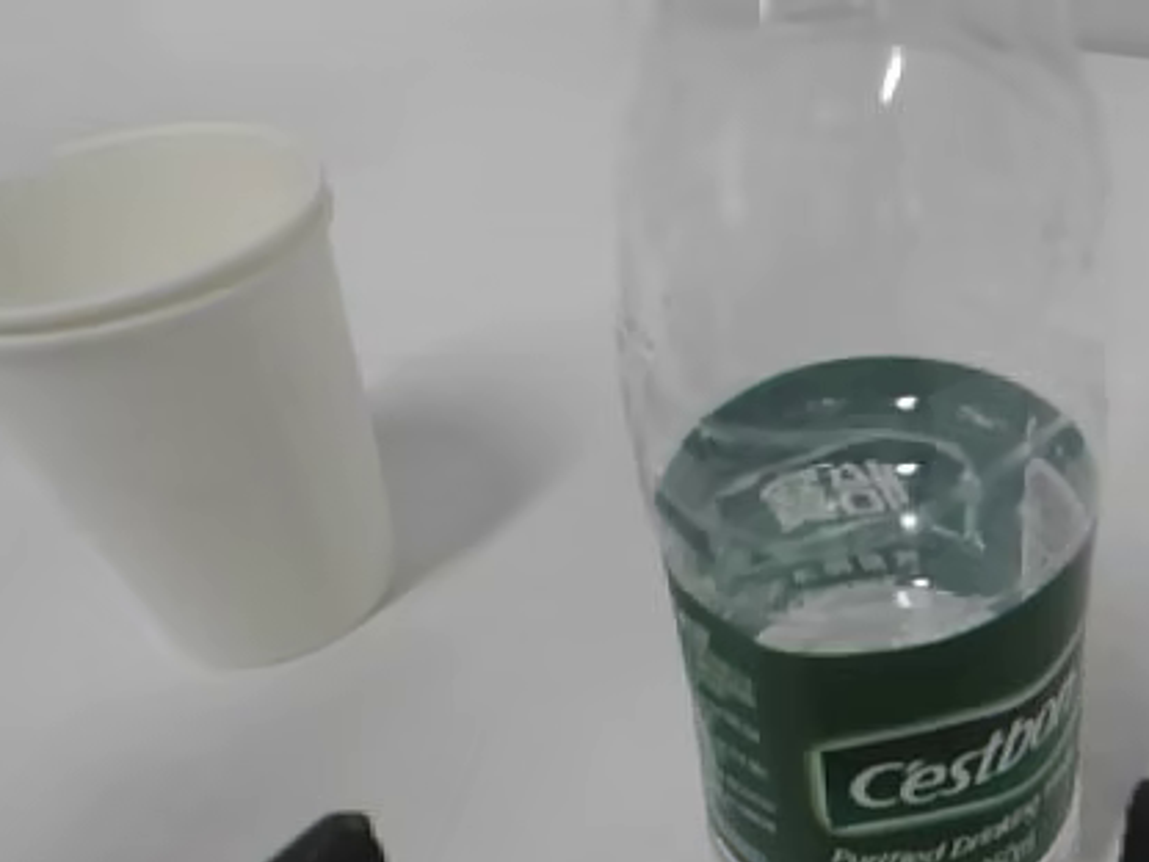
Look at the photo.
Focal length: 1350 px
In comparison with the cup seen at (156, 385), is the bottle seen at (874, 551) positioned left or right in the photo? right
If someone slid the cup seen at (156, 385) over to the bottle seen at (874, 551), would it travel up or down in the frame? down
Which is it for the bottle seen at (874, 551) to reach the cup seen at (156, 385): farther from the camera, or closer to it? farther
